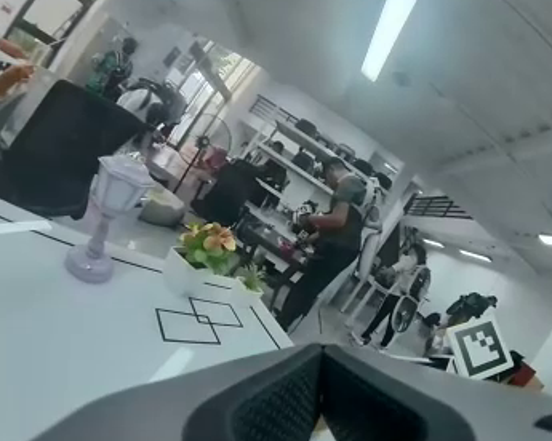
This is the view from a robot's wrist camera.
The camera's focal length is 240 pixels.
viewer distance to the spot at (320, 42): 2540 millimetres.
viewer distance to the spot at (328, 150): 3133 millimetres.
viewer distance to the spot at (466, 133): 2158 millimetres.
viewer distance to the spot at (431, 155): 3033 millimetres.
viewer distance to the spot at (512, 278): 3224 millimetres.
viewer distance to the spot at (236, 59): 4233 millimetres.
